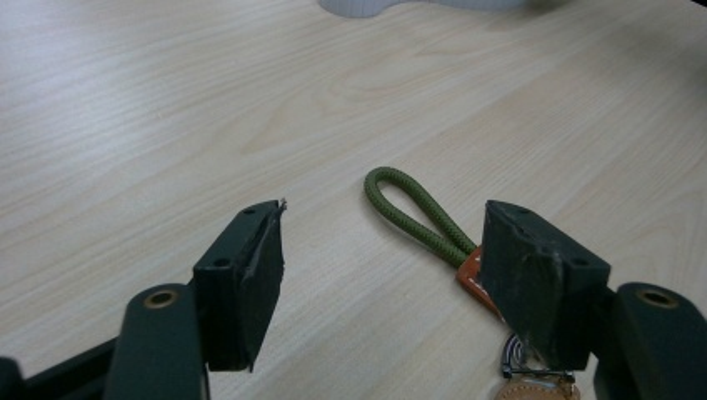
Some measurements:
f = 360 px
Tell me which of the spot at pixel (x=569, y=365) and the spot at pixel (x=77, y=42) sits nearer to the lens. Reply in plain English.
The spot at pixel (x=569, y=365) is in front.
Tell me which of the spot at pixel (x=684, y=159) and the spot at pixel (x=22, y=295) sits nearer to the lens. Reply in plain English.
The spot at pixel (x=22, y=295) is in front.
Tell me which of the spot at pixel (x=626, y=217) and the spot at pixel (x=84, y=379) sits nearer to the lens. Reply in plain English.
The spot at pixel (x=84, y=379) is in front.
How far is the spot at pixel (x=132, y=264) from me, looking through this camera? Reply in plain English.
Roughly 155mm.
distance from the spot at pixel (x=84, y=379) to the spot at pixel (x=569, y=365)? Reply in plain English.
Just about 90mm.
Tell me how far it is between the spot at pixel (x=77, y=42) and the spot at pixel (x=684, y=159). Reply in plain English.
That's roughly 414mm.
